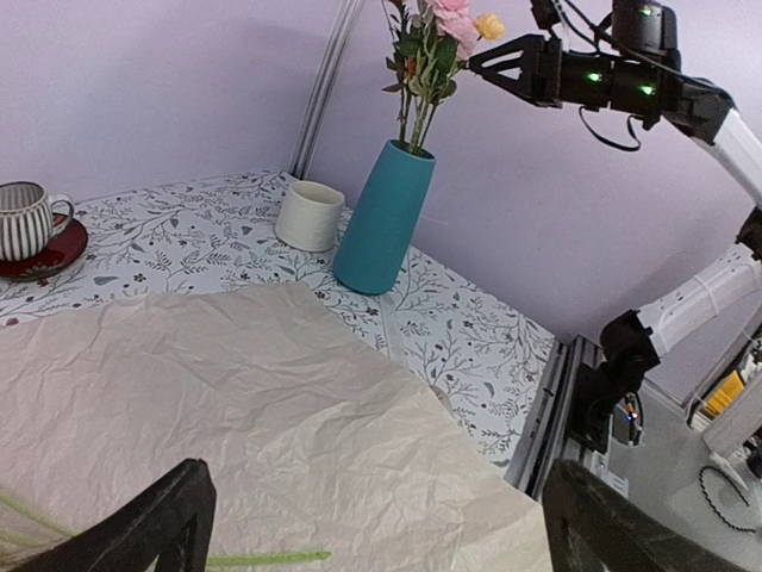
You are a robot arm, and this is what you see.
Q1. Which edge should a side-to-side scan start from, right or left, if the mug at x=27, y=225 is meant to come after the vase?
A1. Right.

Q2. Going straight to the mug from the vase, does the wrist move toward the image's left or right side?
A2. Left.

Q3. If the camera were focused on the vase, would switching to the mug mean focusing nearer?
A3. Yes.

